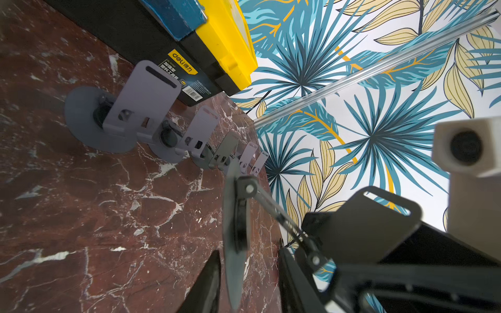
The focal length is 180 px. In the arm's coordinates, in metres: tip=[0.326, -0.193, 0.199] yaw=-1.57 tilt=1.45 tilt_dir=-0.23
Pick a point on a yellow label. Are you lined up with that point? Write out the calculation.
Yellow label: at (180, 60)
Where the gripper would land if it went straight down: (59, 295)
Error right in the picture ≈ -0.069 m (as if seen from straight overhead; perspective puts the point's pixel right of the landing spot)
Error up in the picture ≈ 0.284 m
Picture right, in the arm's axes = (cos(yaw), sin(yaw)) = (cos(-1.57), sin(-1.57)) = (0.001, -1.000)
Picture up, in the arm's axes = (-sin(yaw), cos(yaw)) = (1.000, 0.001)
Move = error right × picture right + error up × picture up = -0.069 × (0.001, -1.000) + 0.284 × (1.000, 0.001) = (0.284, 0.069) m
New position = tip + move = (0.326, -0.193) + (0.284, 0.069) = (0.610, -0.124) m
Distance to move = √(0.284² + 0.069²) = 0.292 m
Lined up (within 0.02 m)? 0.292 ≥ 0.02, so no
